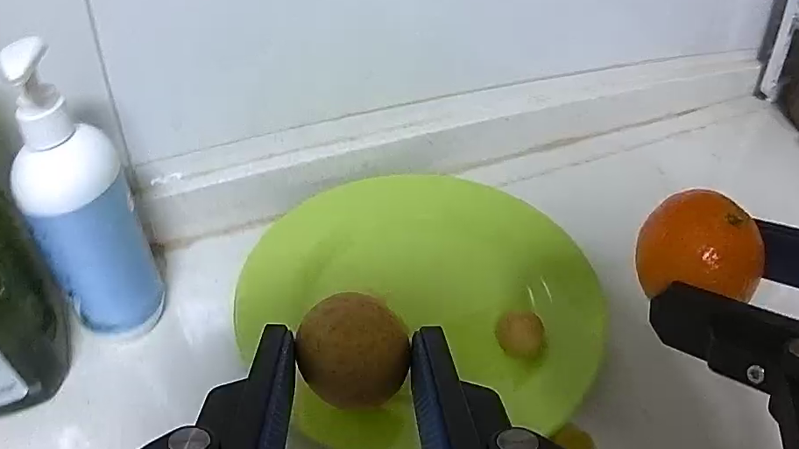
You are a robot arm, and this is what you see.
**Question:** Looking at the small brownish-green fruit at 350,343, how wide is it? Use centimetres.
**Answer:** 2.5 cm

**Question:** how far between the orange at 701,240 and the small brownish-green fruit at 350,343
Use centimetres.
**Answer:** 9.5 cm

